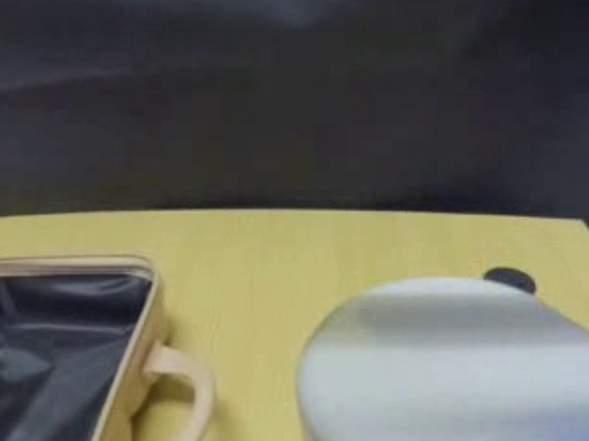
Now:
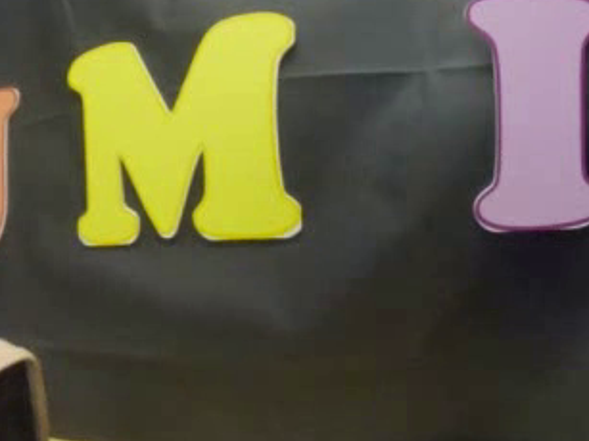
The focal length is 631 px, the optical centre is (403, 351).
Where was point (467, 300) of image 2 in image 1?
[512, 12]
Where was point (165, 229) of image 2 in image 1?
out of view
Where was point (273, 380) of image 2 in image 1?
[263, 95]
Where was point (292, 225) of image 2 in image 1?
out of view
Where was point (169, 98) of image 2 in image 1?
out of view
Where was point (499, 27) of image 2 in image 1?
out of view
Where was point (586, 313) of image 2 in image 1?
out of view
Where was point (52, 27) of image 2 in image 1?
out of view
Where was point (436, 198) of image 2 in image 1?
out of view
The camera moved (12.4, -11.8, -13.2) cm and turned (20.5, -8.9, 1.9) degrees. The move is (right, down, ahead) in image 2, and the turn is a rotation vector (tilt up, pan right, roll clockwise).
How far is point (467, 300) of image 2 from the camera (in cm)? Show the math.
Match in image 1: (512, 12)
Lens distortion: too large to triangulate
Estimated depth ~ 79.7 cm
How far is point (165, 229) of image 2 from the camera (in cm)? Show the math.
Match in image 1: out of view, so can't triangulate
Estimated depth ~ 78.6 cm
